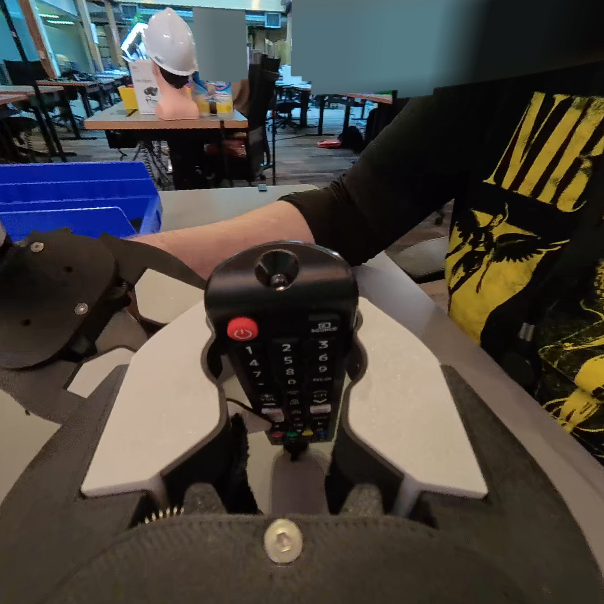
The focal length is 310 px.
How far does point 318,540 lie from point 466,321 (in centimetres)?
35.0

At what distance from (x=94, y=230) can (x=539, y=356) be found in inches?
17.71

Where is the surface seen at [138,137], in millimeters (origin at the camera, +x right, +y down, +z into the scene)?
(-842, -821, 1624)

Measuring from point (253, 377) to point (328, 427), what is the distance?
6.4 cm

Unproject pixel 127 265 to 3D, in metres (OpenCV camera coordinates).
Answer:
(-0.093, -0.018, 0.162)

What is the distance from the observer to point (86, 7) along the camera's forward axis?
5125 millimetres

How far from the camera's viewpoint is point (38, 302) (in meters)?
0.140

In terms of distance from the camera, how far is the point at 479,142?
0.328 metres

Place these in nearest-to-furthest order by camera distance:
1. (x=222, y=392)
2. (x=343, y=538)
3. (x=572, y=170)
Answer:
(x=343, y=538), (x=222, y=392), (x=572, y=170)

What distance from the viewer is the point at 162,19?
1.363 metres

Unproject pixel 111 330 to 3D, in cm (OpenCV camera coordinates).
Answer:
(-9.8, 1.6, 15.3)

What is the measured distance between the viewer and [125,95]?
1866 mm

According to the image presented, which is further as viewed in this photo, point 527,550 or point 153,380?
point 153,380

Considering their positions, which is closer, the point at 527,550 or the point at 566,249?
the point at 527,550

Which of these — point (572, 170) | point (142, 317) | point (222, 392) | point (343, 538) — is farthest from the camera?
point (572, 170)

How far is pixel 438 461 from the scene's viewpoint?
6.4 cm

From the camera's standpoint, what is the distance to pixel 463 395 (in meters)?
0.080

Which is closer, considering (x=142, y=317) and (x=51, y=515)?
(x=51, y=515)

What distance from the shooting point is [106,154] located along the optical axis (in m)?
4.298

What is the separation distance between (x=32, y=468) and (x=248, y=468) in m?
0.178

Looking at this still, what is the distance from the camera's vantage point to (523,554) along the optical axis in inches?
1.96

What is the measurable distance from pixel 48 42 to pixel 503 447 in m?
7.298

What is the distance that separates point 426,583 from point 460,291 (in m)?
0.351
